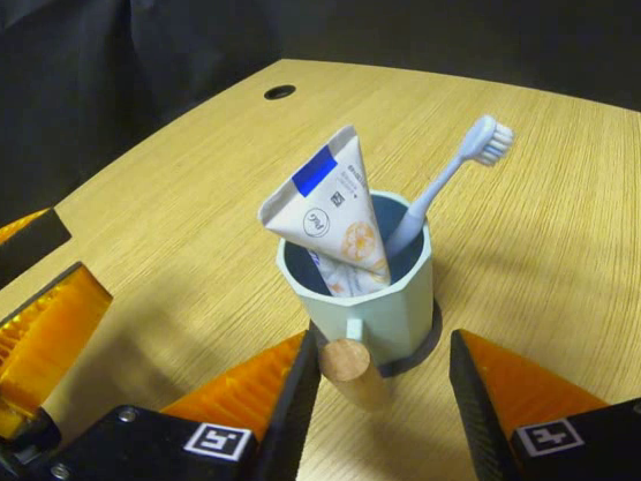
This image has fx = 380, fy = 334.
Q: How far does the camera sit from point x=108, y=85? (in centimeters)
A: The camera is 58.9 cm from point x=108, y=85.
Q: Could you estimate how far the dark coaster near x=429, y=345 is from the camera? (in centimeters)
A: Its depth is about 23.2 cm.
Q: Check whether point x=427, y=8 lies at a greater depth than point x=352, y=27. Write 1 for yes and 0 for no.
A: 0
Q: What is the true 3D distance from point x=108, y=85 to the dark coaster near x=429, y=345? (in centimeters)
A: I get 74.0 cm.
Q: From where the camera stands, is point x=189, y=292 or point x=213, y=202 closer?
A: That's point x=189, y=292.
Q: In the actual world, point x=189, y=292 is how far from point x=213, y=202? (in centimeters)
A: Estimated: 12.4 cm.
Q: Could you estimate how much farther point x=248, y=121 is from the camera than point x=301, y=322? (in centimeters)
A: 22.8 cm farther.
